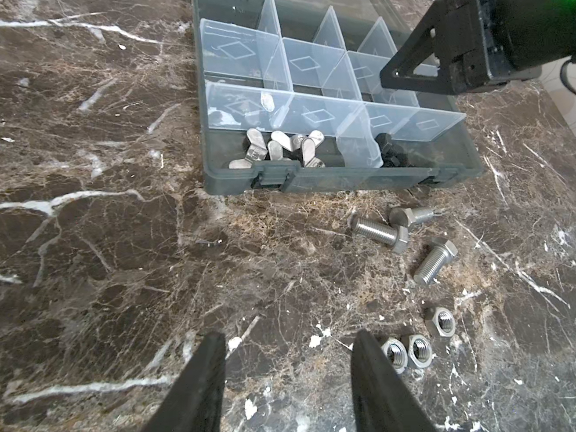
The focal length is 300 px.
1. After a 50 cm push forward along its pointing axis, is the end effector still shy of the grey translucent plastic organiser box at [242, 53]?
no
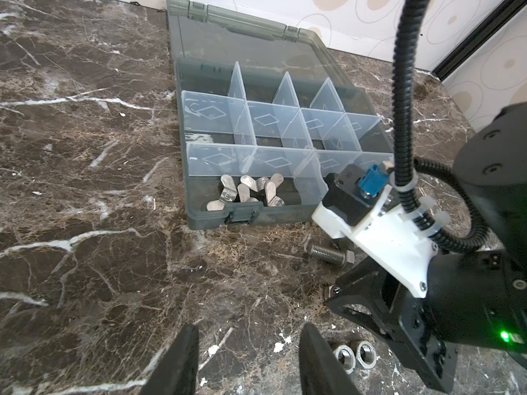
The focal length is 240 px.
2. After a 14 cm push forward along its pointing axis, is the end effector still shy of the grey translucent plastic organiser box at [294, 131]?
yes
